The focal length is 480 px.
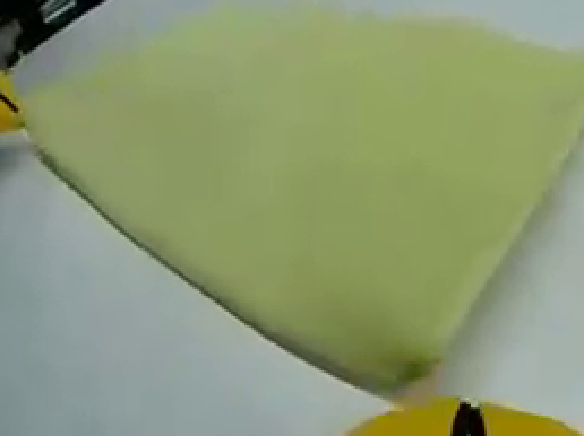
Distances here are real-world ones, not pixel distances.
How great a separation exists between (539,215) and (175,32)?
355mm

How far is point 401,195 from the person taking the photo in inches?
7.23

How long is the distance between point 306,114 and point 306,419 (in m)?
0.15

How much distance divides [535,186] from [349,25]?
0.657 feet

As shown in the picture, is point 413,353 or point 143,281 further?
point 143,281

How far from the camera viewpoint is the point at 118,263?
21.9cm

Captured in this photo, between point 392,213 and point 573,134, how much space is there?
0.290ft

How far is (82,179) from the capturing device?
0.28 metres

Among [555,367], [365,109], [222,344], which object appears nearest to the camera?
[555,367]

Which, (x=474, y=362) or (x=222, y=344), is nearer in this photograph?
(x=474, y=362)

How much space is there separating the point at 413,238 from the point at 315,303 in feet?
0.14

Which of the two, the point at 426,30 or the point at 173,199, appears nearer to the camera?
the point at 173,199

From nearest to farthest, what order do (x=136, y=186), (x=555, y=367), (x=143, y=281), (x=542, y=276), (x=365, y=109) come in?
(x=555, y=367)
(x=542, y=276)
(x=143, y=281)
(x=365, y=109)
(x=136, y=186)

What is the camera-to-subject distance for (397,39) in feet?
0.92

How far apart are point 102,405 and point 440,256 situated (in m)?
0.14

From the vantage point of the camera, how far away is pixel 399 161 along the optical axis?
0.646 ft

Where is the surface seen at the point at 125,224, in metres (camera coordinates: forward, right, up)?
(0.236, -0.087, -0.004)

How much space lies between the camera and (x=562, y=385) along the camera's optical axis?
0.12 m

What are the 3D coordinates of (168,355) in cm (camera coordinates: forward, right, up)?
(17.4, -5.0, -5.1)

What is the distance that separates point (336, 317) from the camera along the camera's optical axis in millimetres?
161

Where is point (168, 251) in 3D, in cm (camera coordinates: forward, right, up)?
(21.2, -5.7, -1.5)

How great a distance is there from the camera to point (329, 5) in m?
0.36

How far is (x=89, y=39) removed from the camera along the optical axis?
52.0 centimetres
